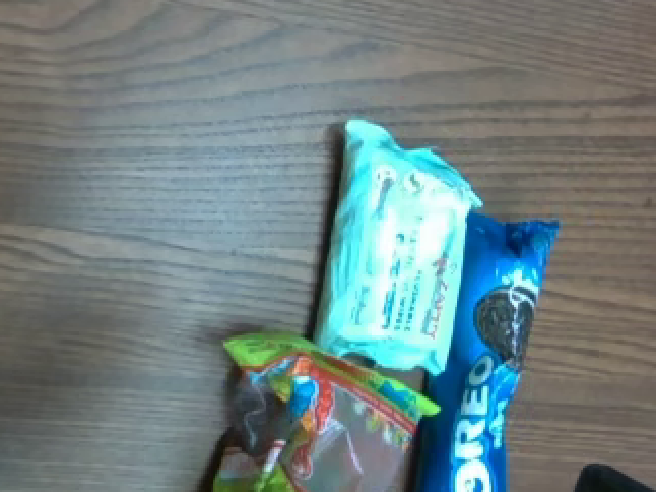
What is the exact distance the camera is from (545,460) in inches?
16.73

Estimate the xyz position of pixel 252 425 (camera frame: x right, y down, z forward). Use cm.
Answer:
(-3.7, 8.7, 31.4)

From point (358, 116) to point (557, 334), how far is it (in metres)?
0.18

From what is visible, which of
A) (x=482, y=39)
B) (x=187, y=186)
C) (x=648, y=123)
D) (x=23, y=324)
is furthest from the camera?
(x=648, y=123)

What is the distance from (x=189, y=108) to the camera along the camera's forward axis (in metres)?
0.34

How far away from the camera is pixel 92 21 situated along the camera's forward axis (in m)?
0.32

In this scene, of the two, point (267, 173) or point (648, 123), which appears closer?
point (267, 173)

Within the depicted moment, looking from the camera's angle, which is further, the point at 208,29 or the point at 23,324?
the point at 208,29

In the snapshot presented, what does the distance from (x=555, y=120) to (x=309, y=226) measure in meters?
0.16

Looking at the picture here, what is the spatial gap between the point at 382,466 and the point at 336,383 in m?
0.05

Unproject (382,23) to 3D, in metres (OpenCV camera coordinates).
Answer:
(0.028, -0.122, 0.377)

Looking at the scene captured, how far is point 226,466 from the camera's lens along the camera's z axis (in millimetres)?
327

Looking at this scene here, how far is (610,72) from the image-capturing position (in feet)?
1.42

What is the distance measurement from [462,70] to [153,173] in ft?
0.61

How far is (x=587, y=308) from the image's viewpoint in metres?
0.43

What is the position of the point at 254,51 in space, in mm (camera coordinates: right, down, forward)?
(-40, -102, 351)

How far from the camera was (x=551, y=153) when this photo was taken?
0.42m

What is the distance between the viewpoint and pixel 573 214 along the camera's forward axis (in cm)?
42.5

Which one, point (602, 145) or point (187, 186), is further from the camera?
point (602, 145)

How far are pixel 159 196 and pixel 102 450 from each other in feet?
0.45

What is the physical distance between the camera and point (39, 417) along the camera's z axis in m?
0.32

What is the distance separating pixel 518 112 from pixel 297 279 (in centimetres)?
16.4

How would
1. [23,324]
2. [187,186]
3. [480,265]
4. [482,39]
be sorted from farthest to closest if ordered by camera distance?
[482,39]
[480,265]
[187,186]
[23,324]
